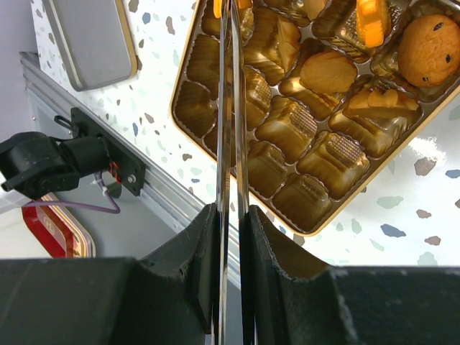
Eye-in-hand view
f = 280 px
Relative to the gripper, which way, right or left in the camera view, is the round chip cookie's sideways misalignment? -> right
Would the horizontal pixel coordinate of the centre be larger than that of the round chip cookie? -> no
